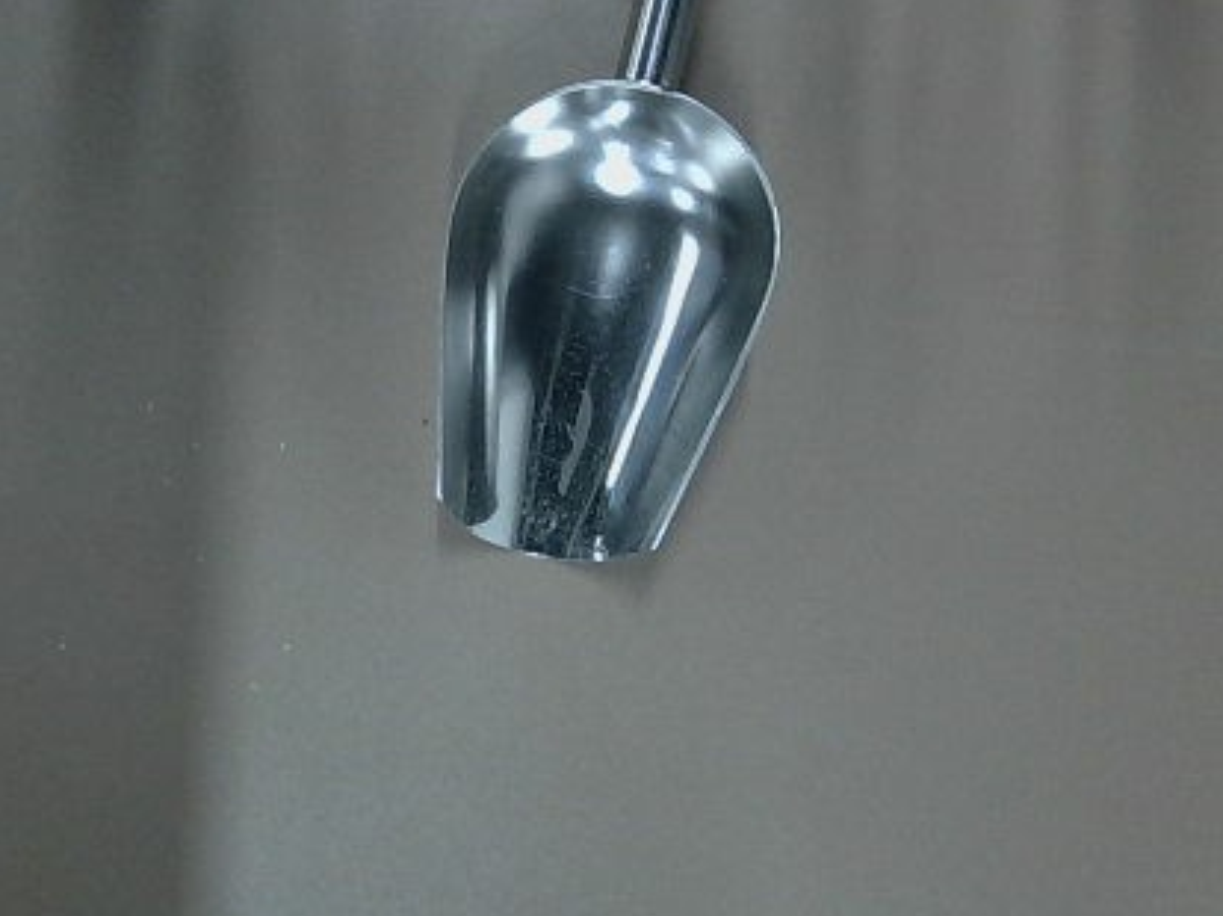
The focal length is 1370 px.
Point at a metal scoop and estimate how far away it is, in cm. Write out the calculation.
Location: (615, 240)
Endpoints: (514, 116), (775, 212)
Size in pixels = √((775 − 514)² + (212 − 116)²) = 278 px
Actual size ≈ 8.2 cm
Depth = focal length × actual size ÷ size in pixels = 1370 × 8.2 ÷ 278 = 40.4 cm
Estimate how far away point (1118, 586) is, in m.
0.446
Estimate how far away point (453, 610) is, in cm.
43.7
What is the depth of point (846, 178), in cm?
44.7
